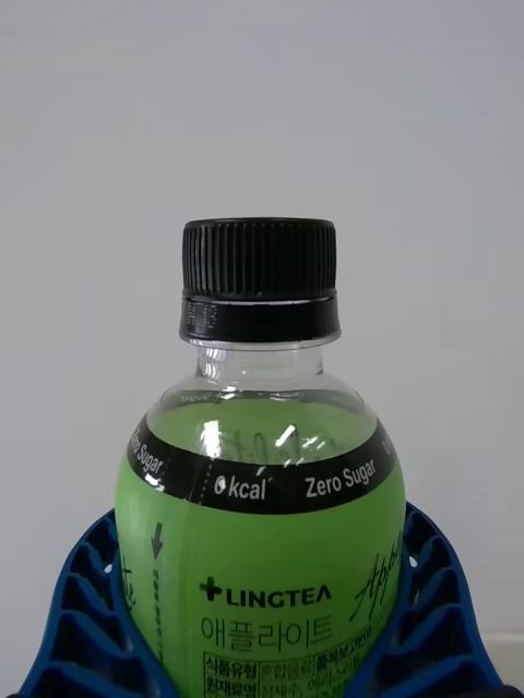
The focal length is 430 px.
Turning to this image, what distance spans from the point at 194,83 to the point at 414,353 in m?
0.282

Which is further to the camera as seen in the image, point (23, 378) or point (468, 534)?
point (23, 378)

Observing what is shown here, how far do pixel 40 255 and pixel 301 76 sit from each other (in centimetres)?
26.4

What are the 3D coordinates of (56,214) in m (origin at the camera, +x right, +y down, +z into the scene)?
(-0.175, -0.116, 0.364)

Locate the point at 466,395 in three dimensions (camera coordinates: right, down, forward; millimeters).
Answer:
(151, 33, 312)

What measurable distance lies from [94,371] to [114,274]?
85mm

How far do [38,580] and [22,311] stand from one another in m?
0.246

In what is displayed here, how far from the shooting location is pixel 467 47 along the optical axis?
33.5 cm

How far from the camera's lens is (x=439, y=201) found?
0.332 meters

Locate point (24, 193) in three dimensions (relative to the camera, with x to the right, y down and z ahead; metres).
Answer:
(-0.203, -0.135, 0.364)

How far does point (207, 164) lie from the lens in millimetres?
356

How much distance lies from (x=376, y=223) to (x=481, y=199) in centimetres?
8.0

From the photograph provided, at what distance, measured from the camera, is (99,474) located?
0.372 meters

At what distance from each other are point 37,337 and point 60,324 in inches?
0.96

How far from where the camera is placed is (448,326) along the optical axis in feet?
1.044

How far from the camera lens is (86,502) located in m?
0.379

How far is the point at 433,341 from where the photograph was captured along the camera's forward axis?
0.320 m

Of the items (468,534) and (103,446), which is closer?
(468,534)

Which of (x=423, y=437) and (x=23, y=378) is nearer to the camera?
(x=423, y=437)

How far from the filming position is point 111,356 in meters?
0.366

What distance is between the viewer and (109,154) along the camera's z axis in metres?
0.358
